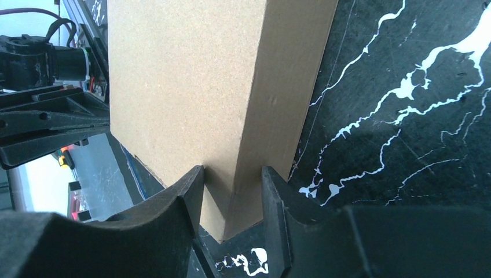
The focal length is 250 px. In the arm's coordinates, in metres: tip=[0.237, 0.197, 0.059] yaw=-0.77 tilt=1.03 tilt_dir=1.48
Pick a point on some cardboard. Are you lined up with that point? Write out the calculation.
Cardboard: at (215, 59)
Spot straight below the gripper: (232, 171)
Gap right in the picture ≈ 0.002 m
Gap up in the picture ≈ 0.062 m
Picture right, in the arm's axes = (cos(yaw), sin(yaw)) = (cos(-0.77), sin(-0.77)) = (0.718, -0.696)
Picture up, in the arm's axes = (-sin(yaw), cos(yaw)) = (0.696, 0.718)
Move = gap right * picture right + gap up * picture up = 0.002 * (0.718, -0.696) + 0.062 * (0.696, 0.718) = (0.045, 0.043) m
Goal = tip + move = (0.237, 0.197) + (0.045, 0.043) = (0.282, 0.240) m
Distance to move = sqrt(0.045^2 + 0.043^2) = 0.062 m
Lined up (within 0.02 m)? 0.062 >= 0.02, so no
